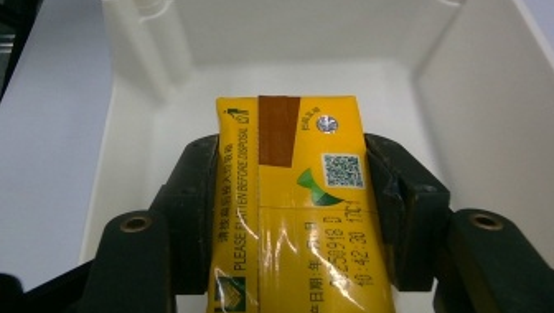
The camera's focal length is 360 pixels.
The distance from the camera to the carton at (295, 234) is 3.4 inches.
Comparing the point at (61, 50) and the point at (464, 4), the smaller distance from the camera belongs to the point at (464, 4).
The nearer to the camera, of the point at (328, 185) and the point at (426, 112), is the point at (328, 185).
